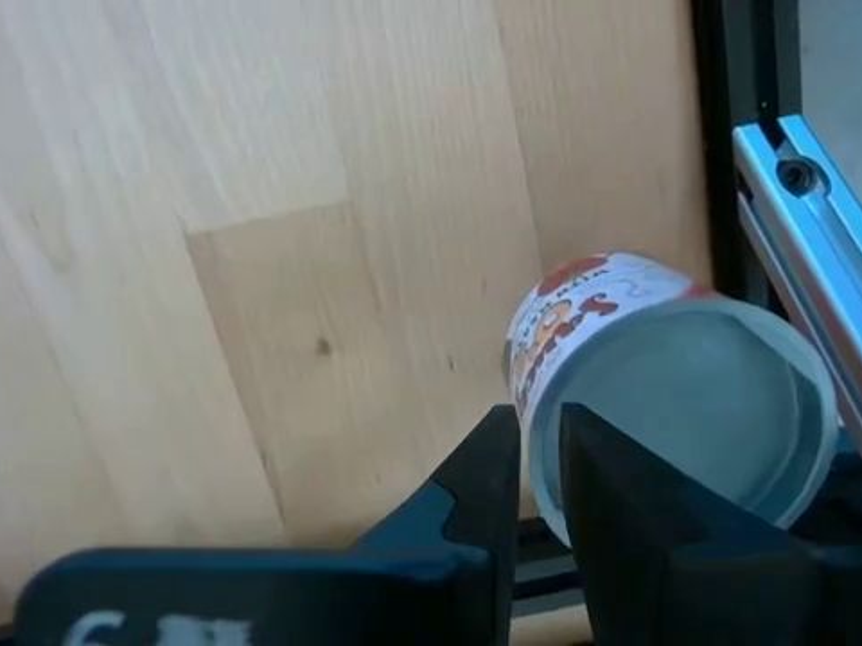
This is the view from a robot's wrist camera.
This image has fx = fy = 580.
To keep clear of the black frame rail @ <726, 198>, which way should the gripper head, right or left, from the camera's view? left
If fog creeps into the image from the top edge, which of the red-printed pale label @ <570, 323> or the black frame rail @ <726, 198> is swallowed first? the black frame rail
An arrow in the image starts at the red-printed pale label @ <570, 323> and ends at the black frame rail @ <726, 198>. Ignoring vertical movement, which way does it point, right or left? right
